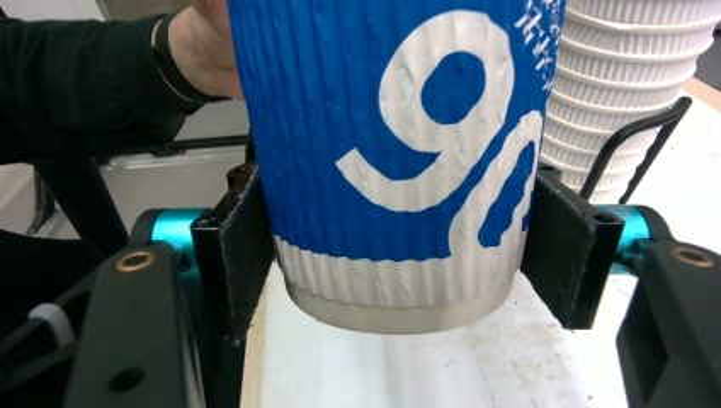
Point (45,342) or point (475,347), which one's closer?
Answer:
point (45,342)
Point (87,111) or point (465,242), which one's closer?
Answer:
point (465,242)
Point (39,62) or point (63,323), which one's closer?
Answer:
point (63,323)
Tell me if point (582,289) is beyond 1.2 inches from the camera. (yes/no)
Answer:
Yes.
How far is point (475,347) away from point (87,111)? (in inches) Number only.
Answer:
13.1
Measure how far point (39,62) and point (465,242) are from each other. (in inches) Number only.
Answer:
13.4
